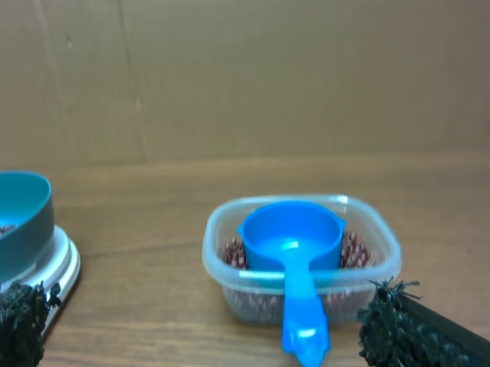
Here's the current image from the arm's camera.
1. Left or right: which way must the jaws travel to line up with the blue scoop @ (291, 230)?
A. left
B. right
B
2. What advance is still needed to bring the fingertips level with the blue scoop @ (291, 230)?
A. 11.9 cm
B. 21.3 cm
B
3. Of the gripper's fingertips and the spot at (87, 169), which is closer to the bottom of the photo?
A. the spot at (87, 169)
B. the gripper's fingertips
B
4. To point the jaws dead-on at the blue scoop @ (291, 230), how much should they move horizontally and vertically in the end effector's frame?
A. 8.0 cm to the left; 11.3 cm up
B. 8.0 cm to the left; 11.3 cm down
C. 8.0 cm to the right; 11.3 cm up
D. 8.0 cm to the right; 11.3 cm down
D
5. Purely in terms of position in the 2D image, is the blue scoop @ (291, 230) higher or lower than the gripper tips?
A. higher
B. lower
A
